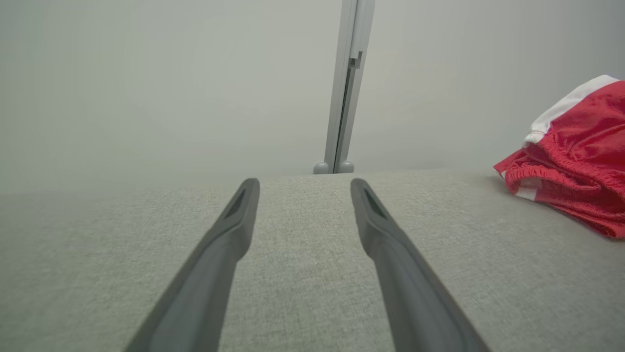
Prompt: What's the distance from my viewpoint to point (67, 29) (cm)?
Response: ~38.6 centimeters

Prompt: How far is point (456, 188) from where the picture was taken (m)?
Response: ~0.285 meters

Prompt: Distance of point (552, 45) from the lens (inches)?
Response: ~23.9 inches

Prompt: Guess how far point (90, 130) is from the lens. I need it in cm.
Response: ~46.8 centimeters

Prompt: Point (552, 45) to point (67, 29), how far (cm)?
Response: ~109.0 centimeters

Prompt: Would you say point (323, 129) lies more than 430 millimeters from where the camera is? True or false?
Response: true

